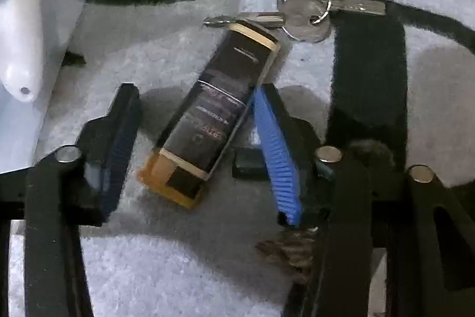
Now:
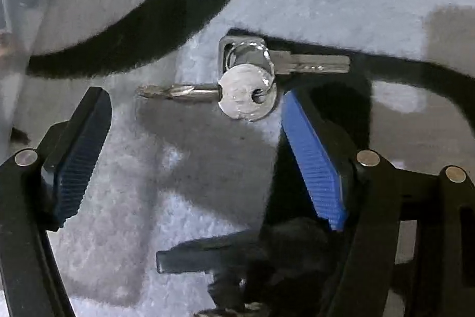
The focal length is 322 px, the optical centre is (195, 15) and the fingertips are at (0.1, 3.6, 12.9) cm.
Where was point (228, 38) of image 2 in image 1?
out of view
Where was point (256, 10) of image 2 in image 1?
out of view
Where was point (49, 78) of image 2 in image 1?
[110, 5]
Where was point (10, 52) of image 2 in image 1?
out of view
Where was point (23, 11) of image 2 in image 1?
out of view
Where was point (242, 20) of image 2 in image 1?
out of view
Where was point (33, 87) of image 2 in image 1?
[93, 13]
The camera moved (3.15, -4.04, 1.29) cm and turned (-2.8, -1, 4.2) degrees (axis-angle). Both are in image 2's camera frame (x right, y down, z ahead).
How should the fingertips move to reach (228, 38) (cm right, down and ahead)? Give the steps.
Match in image 1: out of view, so can't triangulate
Depth ~ 14.6 cm
Right of the camera = (x - centre x) * depth / focal length = (228 - 195) * 14.6 / 322 = 1.5 cm
Down from the camera = (y - centre y) * depth / focal length = (38 - 15) * 14.6 / 322 = 1.0 cm
From the fingertips = (right, down, depth) - fingertips = (1.5, 1.0, 14.6) - (0.1, 3.6, 12.9) = (1.4, -2.6, 1.7) cm
Between the fingers? no
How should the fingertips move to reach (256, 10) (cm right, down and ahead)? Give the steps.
Match in image 1: out of view, so can't triangulate
Depth ~ 15.3 cm
Right of the camera = (x - centre x) * depth / focal length = (256 - 195) * 15.3 / 322 = 2.9 cm
Down from the camera = (y - centre y) * depth / focal length = (10 - 15) * 15.3 / 322 = -0.2 cm
From the fingertips = (right, down, depth) - fingertips = (2.9, -0.2, 15.3) - (0.1, 3.6, 12.9) = (2.8, -3.8, 2.4) cm
Between the fingers? no
